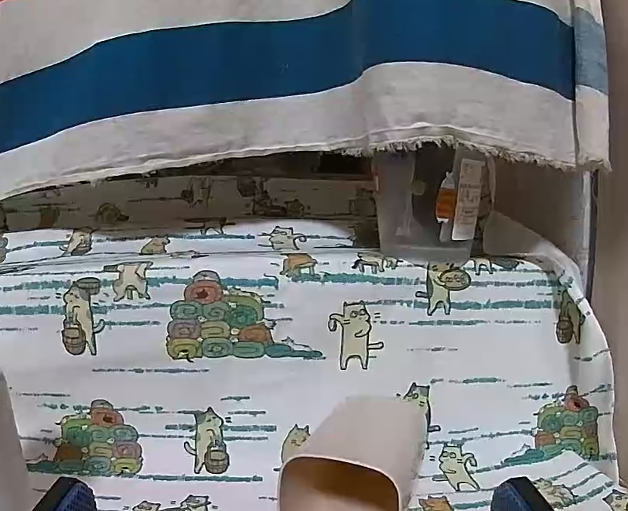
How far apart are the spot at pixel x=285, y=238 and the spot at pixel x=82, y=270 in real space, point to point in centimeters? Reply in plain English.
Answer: Looks like 17.8 cm.
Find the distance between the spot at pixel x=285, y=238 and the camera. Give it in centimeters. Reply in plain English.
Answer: It's about 41.9 cm away.
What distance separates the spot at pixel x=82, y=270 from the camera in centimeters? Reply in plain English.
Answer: Looks like 31.1 cm.
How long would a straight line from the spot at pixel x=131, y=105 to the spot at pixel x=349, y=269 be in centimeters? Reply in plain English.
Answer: ~20.6 cm
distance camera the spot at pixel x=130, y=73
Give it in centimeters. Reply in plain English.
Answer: Close to 32.9 cm.
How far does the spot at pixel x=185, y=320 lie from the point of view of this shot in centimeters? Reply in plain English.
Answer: That's 32.1 cm.
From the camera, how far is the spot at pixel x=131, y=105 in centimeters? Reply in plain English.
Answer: About 33.4 cm.
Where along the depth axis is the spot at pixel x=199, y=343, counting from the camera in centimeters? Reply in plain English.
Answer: Roughly 32.4 cm.
